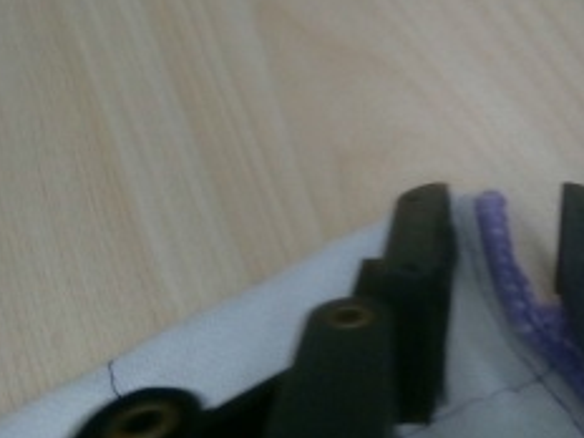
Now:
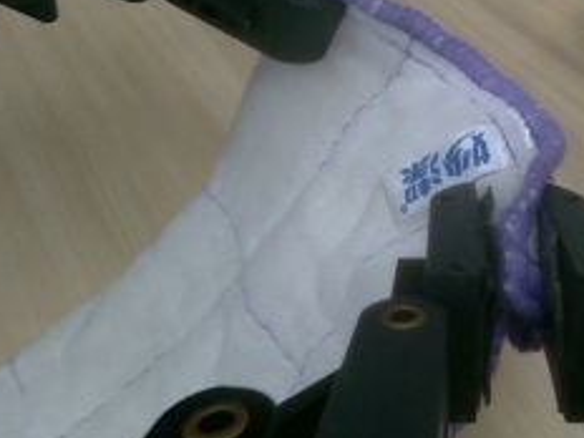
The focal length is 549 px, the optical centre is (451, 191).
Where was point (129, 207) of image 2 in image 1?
out of view
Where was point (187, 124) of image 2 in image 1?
[71, 139]
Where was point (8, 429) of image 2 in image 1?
out of view
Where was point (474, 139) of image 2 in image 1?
out of view
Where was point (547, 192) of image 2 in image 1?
on the gripper
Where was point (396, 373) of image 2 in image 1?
on the gripper
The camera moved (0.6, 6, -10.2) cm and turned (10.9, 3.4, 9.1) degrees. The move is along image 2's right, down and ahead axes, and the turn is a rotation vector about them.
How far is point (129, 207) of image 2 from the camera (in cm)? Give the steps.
Match in image 1: out of view, so can't triangulate
Estimated depth: about 22.3 cm
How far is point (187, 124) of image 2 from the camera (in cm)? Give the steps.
Match in image 1: (71, 139)
Lens distortion: small
With the camera's turn undone = (71, 139) rotated by (-10.9, -3.4, -9.1) degrees = (21, 310)
Shift in y = 310 - 124 = 186 px
Pixels from centre = 310 - 191 = 119 px
Depth = (focal length * move down - pixels from centre * move ahead) / shift = (549 * 6 - 119 * (-10.2)) / 186 = (3294 - (-1213.8)) / 186 = 4507.8 / 186 = 24.2 cm
